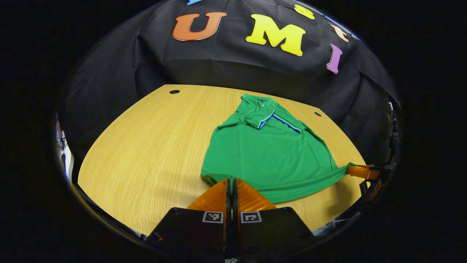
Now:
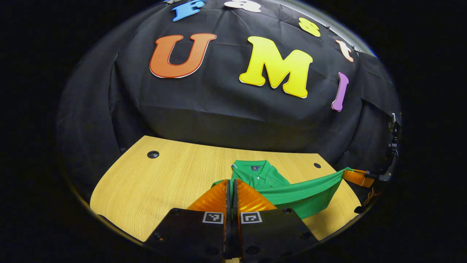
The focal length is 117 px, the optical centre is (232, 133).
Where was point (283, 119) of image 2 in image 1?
[283, 69]
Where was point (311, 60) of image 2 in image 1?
[303, 32]
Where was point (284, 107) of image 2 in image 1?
[283, 60]
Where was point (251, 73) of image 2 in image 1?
[255, 36]
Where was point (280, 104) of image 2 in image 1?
[279, 57]
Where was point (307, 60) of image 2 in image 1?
[300, 31]
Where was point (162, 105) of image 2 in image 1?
[184, 58]
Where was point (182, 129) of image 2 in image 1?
[200, 76]
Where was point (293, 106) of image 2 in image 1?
[291, 60]
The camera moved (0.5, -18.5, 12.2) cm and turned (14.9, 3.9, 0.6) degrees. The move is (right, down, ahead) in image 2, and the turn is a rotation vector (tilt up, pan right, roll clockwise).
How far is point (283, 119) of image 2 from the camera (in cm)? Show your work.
In image 1: (283, 69)
Lens distortion: too large to triangulate
Depth by eye ≈ 49.6 cm
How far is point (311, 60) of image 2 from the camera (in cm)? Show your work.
In image 1: (303, 32)
Lens distortion: too large to triangulate
Depth by eye ≈ 37.2 cm
